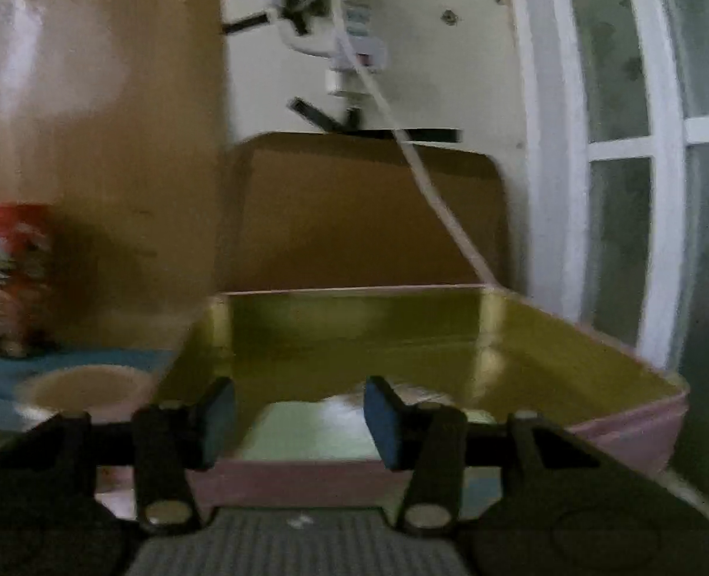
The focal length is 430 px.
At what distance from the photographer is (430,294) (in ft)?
1.575

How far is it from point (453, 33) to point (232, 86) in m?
0.313

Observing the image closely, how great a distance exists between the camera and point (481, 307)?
0.488 meters

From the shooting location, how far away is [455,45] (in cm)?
52.8

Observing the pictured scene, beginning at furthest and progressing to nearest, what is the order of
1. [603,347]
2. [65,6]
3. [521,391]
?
[65,6], [521,391], [603,347]

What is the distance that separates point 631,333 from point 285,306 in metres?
0.393

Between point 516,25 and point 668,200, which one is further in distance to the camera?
point 516,25

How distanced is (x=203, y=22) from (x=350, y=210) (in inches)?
12.44

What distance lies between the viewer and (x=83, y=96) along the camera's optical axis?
0.461m

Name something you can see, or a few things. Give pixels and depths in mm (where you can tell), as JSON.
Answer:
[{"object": "white cable", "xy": [426, 187]}, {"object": "clear packet", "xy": [344, 405]}, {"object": "red snack bag", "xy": [6, 275], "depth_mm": 393}, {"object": "pink tin", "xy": [626, 428], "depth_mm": 188}, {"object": "round tub", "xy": [85, 390], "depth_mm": 242}]

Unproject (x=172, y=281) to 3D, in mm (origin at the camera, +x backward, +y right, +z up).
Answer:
(-530, -234, 8)

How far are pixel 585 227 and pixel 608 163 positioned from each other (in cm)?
9.3

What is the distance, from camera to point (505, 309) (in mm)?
449

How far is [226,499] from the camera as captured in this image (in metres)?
0.154

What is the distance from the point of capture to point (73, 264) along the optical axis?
505 millimetres

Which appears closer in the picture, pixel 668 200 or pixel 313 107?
pixel 668 200

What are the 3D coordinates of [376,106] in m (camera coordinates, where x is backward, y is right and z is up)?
(-0.528, 0.033, 0.232)

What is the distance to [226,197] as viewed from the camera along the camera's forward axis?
1.689ft
